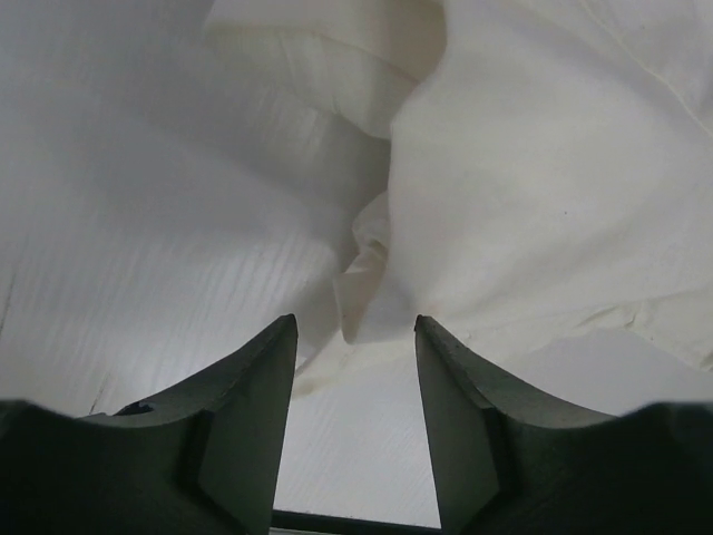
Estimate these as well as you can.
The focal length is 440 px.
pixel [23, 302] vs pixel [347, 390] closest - pixel [23, 302]
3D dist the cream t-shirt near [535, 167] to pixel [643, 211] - 7.3 centimeters
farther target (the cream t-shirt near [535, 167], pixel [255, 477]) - the cream t-shirt near [535, 167]
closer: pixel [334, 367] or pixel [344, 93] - pixel [344, 93]
